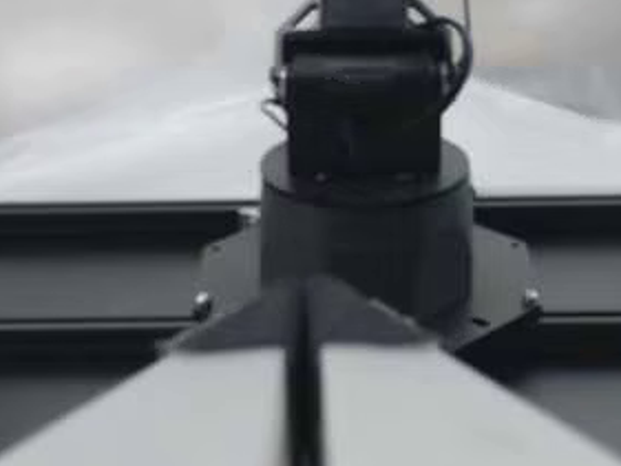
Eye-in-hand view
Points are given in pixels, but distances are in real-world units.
> how far away is the point at 237,27 from the point at 38,78
about 6.9 inches
> how far away is the point at 32,38 from the point at 40,286
about 12.5 inches
> how far away is the point at 47,334 from the point at 498,332
about 10.5 inches
> Estimate depth: the point at 38,78.
about 47.2 inches
